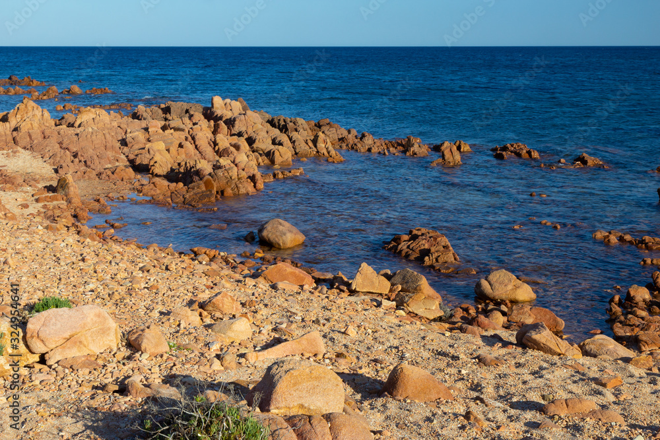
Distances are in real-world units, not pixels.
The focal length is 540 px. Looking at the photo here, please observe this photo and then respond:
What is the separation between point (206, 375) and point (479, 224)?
14.8 meters

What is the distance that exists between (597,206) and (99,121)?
2625 cm

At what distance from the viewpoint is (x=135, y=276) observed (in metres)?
12.3

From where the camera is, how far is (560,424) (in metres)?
7.37

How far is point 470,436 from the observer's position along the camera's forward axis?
22.6 feet

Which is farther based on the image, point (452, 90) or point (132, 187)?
point (452, 90)

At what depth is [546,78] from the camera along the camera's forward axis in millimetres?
79125

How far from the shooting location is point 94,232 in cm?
1708

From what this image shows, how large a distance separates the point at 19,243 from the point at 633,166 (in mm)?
30535

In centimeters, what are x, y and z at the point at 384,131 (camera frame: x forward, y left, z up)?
(4203, -421, 685)

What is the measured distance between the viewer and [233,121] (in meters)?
33.8

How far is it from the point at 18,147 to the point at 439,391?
2732 cm

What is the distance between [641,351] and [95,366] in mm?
10716

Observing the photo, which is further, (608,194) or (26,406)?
(608,194)

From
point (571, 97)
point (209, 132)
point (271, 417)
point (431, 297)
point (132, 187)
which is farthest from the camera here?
point (571, 97)

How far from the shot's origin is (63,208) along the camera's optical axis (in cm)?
1962

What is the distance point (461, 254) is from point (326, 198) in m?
8.24

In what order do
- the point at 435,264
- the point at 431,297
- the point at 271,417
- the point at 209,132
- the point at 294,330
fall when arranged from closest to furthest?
the point at 271,417 → the point at 294,330 → the point at 431,297 → the point at 435,264 → the point at 209,132

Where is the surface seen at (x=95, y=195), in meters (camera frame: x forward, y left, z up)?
(22.36, 9.66, 1.01)

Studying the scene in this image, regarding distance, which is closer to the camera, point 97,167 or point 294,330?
point 294,330

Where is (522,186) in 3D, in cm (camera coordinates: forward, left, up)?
(2642, -936, 164)

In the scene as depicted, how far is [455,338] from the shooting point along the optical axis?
432 inches

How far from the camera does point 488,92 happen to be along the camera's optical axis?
6488cm
